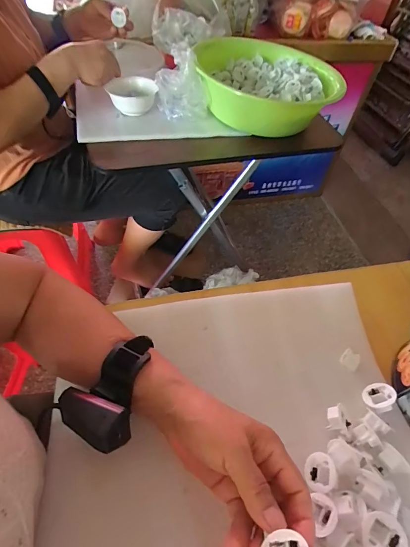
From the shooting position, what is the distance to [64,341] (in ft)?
1.06

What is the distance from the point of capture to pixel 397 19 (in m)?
1.85

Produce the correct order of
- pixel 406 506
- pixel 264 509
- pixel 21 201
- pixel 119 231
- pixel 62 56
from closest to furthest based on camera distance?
pixel 264 509 < pixel 406 506 < pixel 62 56 < pixel 21 201 < pixel 119 231

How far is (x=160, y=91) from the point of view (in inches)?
28.02

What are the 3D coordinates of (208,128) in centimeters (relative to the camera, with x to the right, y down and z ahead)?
(0.7, -32.5, 72.3)

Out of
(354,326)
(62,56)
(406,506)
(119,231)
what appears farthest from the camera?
(119,231)

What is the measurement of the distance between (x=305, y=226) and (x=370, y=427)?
1327 mm

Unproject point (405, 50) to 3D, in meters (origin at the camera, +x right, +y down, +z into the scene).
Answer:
(1.166, -1.299, 1.884)

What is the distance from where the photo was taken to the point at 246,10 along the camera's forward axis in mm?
1023

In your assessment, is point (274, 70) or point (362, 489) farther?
point (274, 70)

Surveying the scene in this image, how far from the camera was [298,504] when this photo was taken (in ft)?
0.79

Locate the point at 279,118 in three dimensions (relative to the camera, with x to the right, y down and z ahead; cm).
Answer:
(16.2, -33.7, 70.5)

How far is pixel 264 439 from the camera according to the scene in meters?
0.26

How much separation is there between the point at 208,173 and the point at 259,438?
1.29m

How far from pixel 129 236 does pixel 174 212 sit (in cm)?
17.8

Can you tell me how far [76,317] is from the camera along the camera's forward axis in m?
0.33

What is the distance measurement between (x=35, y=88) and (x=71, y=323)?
0.54 meters

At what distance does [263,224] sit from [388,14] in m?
1.55

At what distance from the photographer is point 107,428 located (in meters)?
0.27

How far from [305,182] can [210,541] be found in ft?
5.18

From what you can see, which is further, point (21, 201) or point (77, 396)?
point (21, 201)

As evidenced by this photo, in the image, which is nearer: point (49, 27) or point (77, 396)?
point (77, 396)

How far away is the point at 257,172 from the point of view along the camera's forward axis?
1.45m
